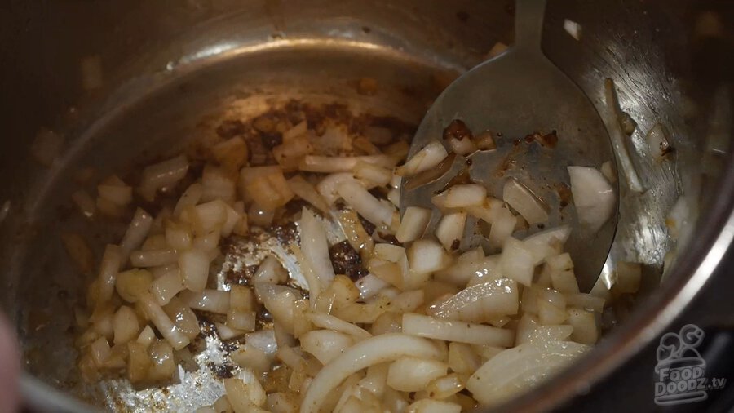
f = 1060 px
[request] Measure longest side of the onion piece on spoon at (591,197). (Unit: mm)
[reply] 20 millimetres.
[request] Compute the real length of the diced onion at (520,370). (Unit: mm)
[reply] 35 millimetres.
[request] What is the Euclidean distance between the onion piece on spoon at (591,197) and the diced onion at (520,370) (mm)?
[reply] 69 millimetres.
